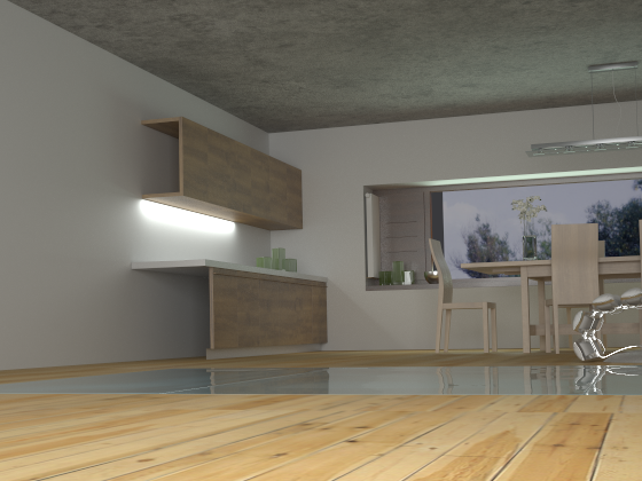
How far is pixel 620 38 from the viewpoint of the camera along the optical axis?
8071mm

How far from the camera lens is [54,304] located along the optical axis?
708 centimetres

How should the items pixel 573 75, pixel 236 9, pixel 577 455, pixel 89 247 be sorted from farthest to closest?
1. pixel 573 75
2. pixel 89 247
3. pixel 236 9
4. pixel 577 455

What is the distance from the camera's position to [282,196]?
35.0 ft

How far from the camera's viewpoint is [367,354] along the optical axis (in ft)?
29.4

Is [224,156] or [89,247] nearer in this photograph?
[89,247]

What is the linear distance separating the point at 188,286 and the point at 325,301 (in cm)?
222

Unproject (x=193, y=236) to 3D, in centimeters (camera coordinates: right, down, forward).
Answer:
(-118, -4, 938)

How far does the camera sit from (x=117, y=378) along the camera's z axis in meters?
4.87

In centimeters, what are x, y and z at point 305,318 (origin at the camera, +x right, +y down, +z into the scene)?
(-16, 80, 1038)

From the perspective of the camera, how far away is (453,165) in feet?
35.4

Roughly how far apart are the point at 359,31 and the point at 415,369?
324 centimetres

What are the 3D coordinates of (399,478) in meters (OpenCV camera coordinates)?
(0.11, 0.34, 1.43)

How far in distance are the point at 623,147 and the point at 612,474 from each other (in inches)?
306

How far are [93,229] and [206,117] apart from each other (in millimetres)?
2512

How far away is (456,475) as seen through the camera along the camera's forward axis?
144cm

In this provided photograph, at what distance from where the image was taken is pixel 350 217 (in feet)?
36.4

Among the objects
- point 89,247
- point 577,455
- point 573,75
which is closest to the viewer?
point 577,455

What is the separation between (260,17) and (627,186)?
5.05 meters

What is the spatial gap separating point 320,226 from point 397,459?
958 cm

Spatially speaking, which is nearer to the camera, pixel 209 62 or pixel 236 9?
pixel 236 9

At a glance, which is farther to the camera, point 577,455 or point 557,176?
point 557,176

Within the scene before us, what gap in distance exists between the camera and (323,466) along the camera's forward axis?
156cm
